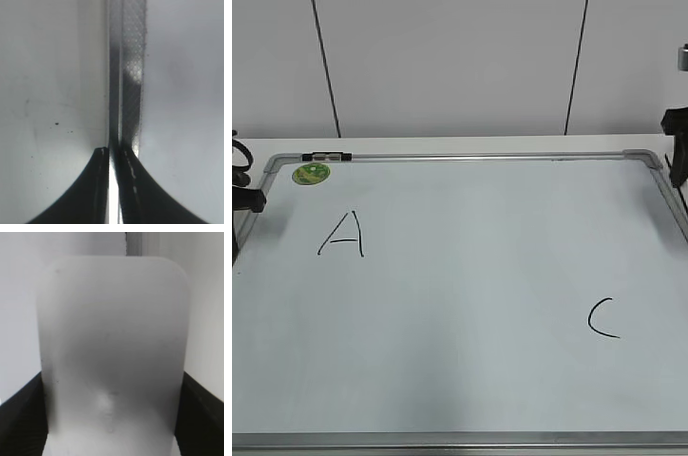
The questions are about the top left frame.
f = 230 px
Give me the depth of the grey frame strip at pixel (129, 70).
Roughly 11.0 centimeters.
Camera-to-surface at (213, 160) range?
Roughly 13.3 centimeters.
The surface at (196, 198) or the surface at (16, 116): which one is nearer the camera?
The surface at (16, 116) sits closer.
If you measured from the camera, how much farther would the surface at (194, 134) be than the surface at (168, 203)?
5.4 centimeters more distance.
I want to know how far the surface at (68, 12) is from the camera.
Somewhere near 10.1 centimeters.
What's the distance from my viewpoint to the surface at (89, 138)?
I'd say 12.5 centimeters.
